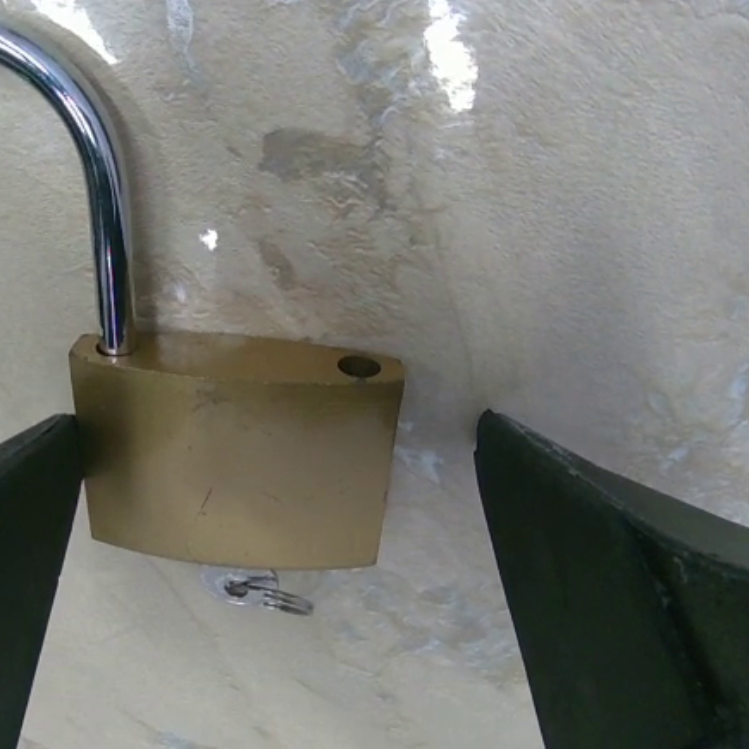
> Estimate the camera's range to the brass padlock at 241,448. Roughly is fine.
14 centimeters
